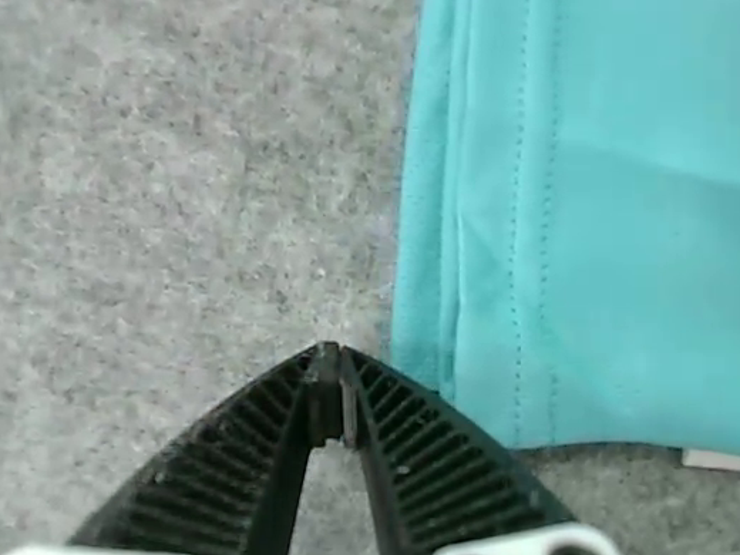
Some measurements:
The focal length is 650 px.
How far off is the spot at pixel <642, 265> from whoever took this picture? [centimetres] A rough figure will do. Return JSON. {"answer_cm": 12}
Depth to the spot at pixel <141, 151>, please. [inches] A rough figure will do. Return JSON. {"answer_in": 5}
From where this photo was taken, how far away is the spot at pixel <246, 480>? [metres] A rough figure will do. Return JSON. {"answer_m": 0.09}
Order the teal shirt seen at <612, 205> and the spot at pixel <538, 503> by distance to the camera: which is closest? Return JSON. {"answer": "spot at pixel <538, 503>"}
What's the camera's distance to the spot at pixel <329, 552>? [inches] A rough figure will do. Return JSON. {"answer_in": 6}
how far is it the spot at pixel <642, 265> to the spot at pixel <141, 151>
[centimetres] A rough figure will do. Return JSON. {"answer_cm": 10}
